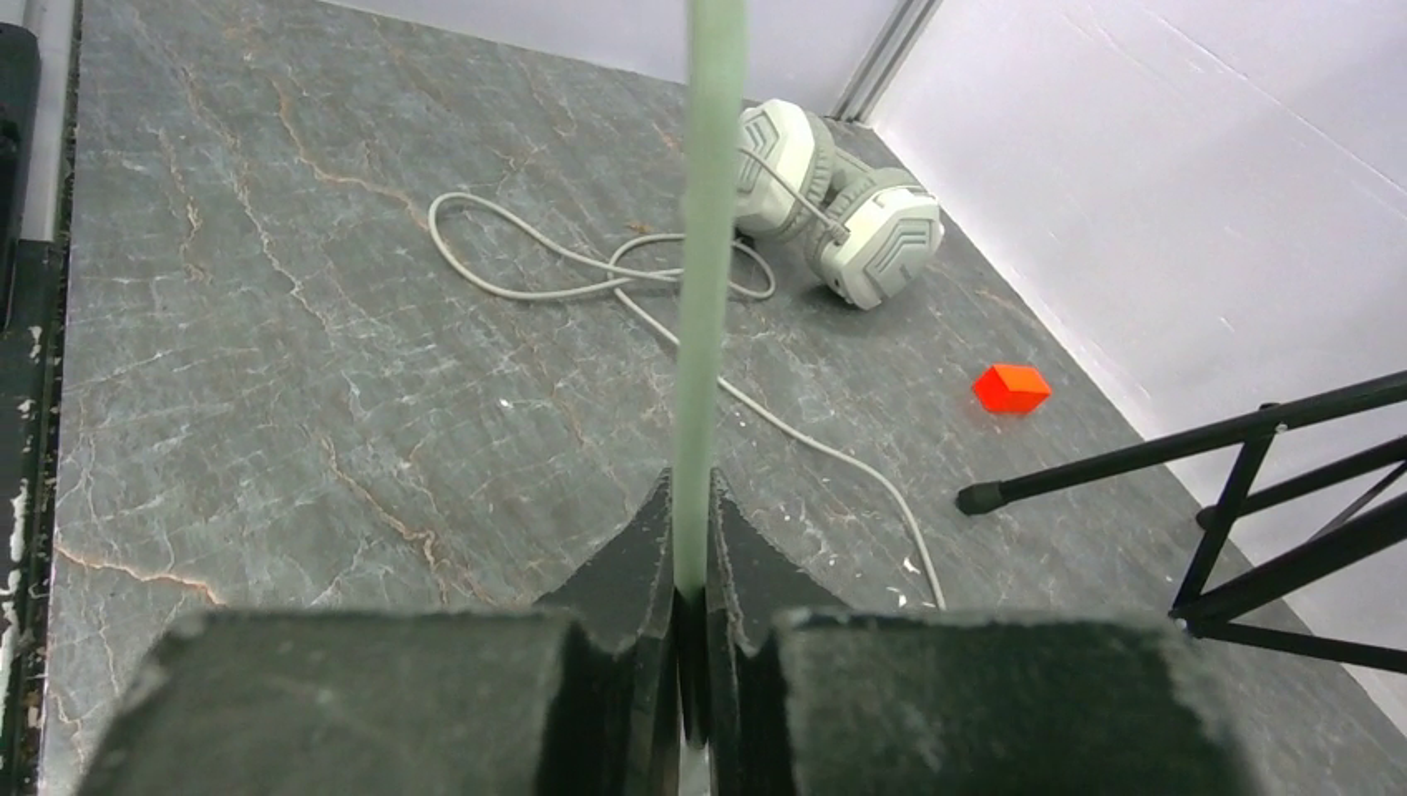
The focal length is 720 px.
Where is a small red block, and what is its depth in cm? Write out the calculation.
Pixel: (1009, 388)
Edges: (974, 388), (1049, 388)
Size in pixels = 1049 - 974 = 75 px
Actual size ≈ 5.6 cm
Distance from the camera = focal length × actual size / size in pixels = 720 × 5.6 / 75 = 53.8 cm
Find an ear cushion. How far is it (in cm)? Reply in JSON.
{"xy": [886, 178], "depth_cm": 47.0}
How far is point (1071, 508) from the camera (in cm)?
49.1
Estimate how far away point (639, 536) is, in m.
0.10
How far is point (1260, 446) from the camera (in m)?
0.36
